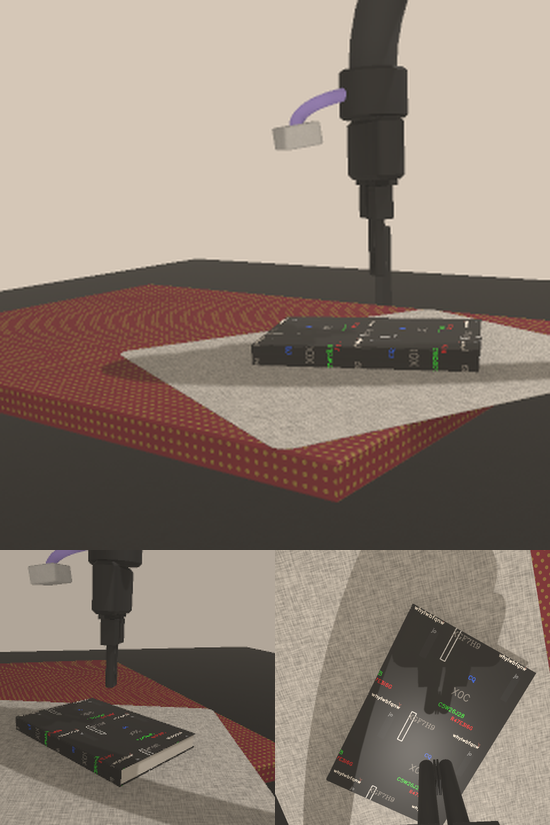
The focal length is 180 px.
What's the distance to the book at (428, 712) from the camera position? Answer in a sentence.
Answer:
I'd say 0.199 m.
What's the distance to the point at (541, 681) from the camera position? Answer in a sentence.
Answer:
I'd say 0.206 m.
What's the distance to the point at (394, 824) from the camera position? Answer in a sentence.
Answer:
I'd say 0.247 m.
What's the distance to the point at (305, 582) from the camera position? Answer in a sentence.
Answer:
I'd say 0.209 m.
